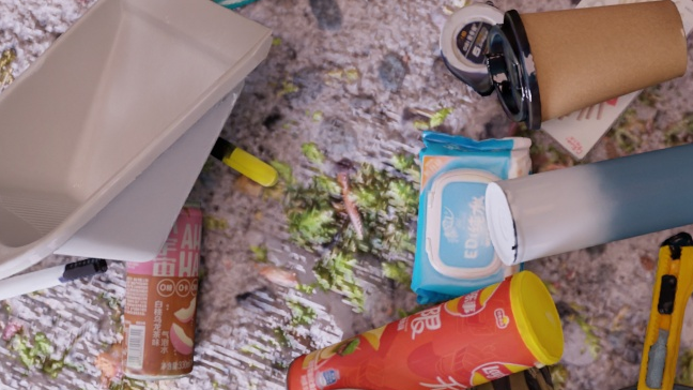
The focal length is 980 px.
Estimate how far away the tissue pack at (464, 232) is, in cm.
79.0
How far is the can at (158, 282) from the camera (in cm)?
81.6
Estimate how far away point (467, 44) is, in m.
0.792
